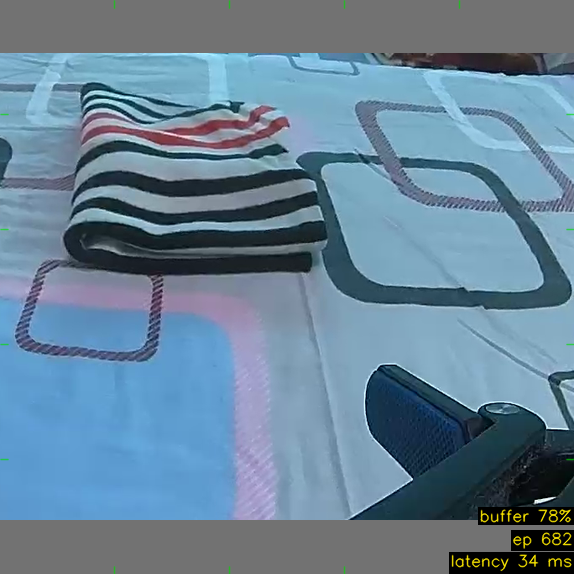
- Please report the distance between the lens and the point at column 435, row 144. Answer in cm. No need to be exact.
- approximately 76 cm
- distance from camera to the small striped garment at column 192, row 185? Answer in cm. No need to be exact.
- approximately 59 cm
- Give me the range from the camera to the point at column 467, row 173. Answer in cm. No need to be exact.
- approximately 72 cm
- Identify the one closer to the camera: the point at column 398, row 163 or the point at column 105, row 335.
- the point at column 105, row 335
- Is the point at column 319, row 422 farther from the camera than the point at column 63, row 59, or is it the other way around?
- the point at column 63, row 59
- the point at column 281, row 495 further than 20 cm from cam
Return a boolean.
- true
